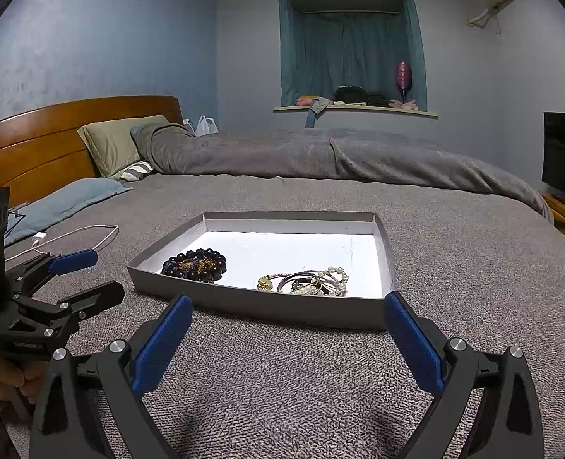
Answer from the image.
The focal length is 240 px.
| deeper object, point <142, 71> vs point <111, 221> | point <142, 71> |
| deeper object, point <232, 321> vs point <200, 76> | point <200, 76> |
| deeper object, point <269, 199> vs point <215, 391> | point <269, 199> |
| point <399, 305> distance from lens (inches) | 3.6 |
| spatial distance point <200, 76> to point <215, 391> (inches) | 102.6 |
